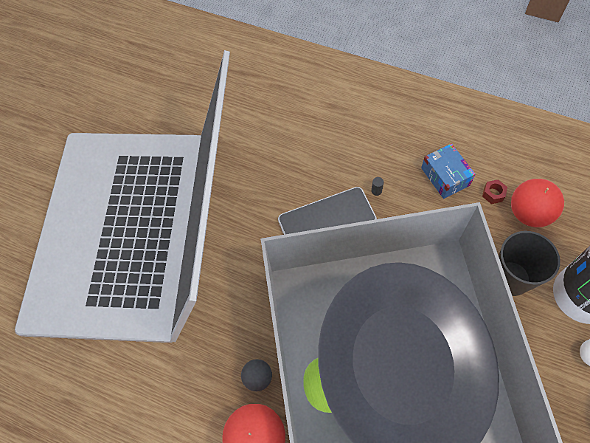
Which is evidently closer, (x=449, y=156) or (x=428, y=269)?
(x=428, y=269)

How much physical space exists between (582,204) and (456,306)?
0.326m

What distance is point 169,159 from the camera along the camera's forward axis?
930 mm

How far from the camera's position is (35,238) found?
2.932 feet

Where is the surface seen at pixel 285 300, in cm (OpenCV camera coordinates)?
(-1.5, 11.8, 82.5)

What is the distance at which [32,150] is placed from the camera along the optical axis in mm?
968

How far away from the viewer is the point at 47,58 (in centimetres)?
105.8

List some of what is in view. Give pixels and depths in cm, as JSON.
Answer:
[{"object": "ball", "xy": [256, 375], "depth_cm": 74.1}, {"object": "cup", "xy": [528, 261], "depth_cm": 81.0}, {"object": "cap", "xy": [377, 186], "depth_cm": 86.9}, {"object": "box", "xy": [448, 170], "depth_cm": 86.6}]

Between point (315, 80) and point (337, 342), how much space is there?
538mm

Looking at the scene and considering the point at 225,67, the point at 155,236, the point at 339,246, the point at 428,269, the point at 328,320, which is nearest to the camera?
the point at 328,320

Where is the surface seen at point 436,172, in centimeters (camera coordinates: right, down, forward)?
(22.2, -7.7, 86.7)

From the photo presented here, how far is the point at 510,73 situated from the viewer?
1832 mm

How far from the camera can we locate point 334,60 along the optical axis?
1.021 metres

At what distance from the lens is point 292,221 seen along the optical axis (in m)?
0.875

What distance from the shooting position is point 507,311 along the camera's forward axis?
70.2 centimetres

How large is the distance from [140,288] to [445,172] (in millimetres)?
500

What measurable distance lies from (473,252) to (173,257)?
447 millimetres

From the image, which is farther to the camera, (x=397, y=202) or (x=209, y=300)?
(x=397, y=202)
